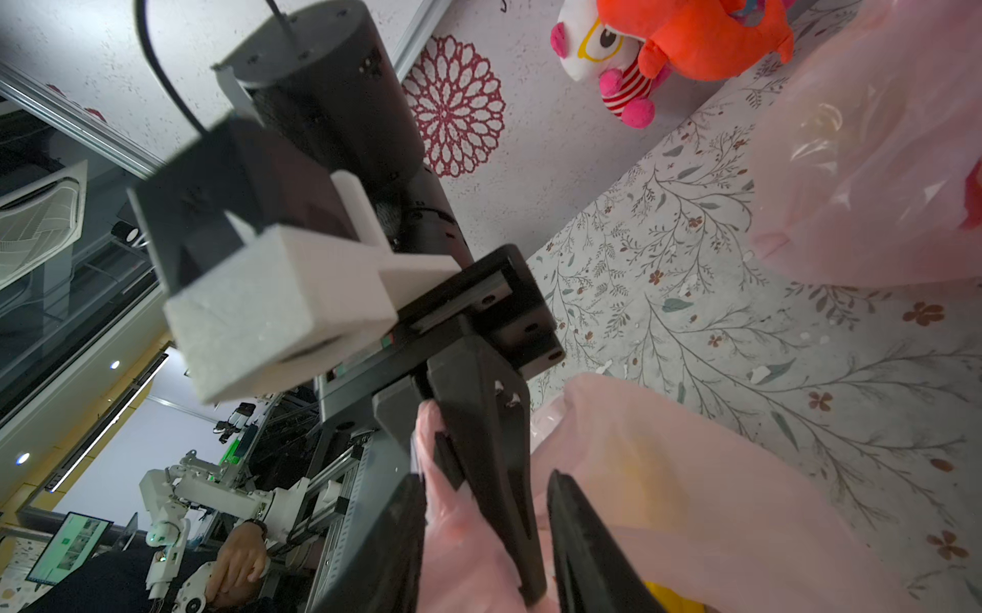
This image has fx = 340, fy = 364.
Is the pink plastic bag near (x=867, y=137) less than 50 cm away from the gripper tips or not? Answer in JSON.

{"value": true}

